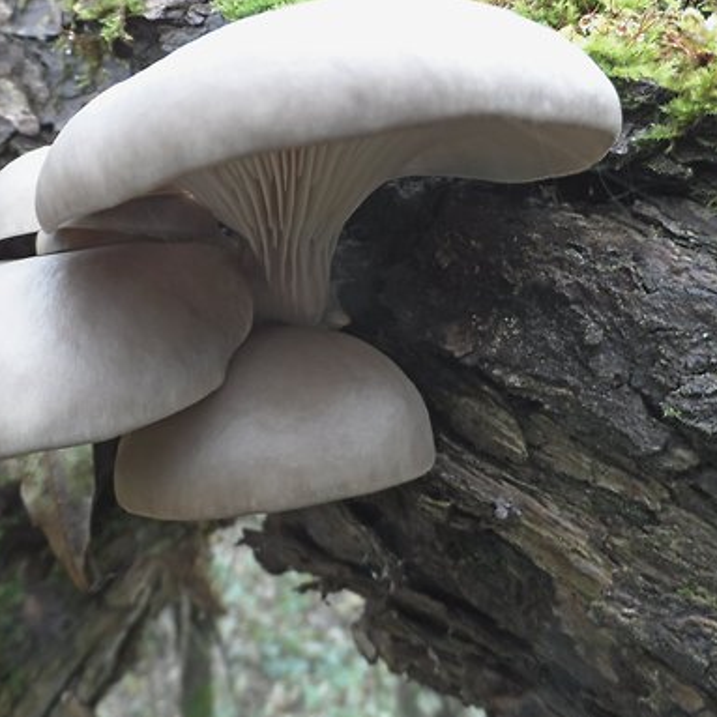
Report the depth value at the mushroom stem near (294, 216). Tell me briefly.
0.20 metres or so.

